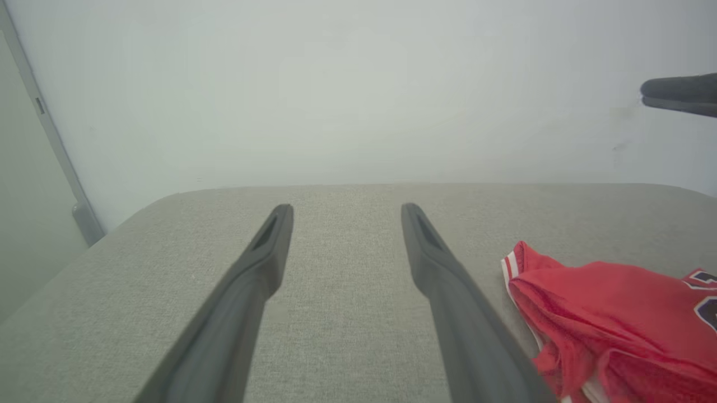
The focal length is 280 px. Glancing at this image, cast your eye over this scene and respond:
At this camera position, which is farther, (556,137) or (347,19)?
(556,137)

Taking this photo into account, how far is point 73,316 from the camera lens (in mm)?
257

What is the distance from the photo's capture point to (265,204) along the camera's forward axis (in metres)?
0.45

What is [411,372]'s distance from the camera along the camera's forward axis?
0.686 feet

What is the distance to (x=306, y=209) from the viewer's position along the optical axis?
42.5cm

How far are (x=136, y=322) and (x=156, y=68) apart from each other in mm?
588

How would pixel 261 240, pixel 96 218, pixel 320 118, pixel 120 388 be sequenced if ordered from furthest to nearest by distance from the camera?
pixel 96 218, pixel 320 118, pixel 120 388, pixel 261 240

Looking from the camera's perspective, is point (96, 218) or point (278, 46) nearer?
point (278, 46)

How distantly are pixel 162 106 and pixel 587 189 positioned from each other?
0.92 meters

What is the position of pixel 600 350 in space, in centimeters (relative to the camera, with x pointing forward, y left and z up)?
(17.9, -16.7, -10.9)

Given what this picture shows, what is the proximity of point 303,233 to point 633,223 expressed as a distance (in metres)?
0.47

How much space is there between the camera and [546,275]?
9.53 inches

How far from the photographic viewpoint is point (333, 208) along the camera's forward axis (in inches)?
16.78

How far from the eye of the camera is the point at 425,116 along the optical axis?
2.187 ft

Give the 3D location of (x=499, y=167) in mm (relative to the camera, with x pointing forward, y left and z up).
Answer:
(737, -383, 68)

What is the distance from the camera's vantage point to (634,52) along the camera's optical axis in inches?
24.23

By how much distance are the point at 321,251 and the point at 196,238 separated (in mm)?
177

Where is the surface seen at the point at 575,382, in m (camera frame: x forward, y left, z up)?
(0.178, -0.149, -0.131)

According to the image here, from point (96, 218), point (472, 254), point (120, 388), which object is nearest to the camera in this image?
point (120, 388)

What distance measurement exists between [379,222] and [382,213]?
0.03m

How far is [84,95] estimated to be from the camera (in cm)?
61.9

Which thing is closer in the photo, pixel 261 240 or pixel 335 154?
pixel 261 240

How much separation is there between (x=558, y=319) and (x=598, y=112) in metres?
0.73
